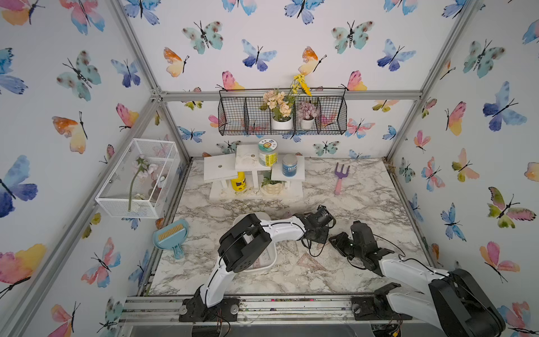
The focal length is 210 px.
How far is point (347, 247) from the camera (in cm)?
78.1
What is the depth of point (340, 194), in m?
1.078
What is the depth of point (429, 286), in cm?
45.5
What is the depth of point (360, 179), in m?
1.144
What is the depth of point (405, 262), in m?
0.571
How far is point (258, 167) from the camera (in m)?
0.887
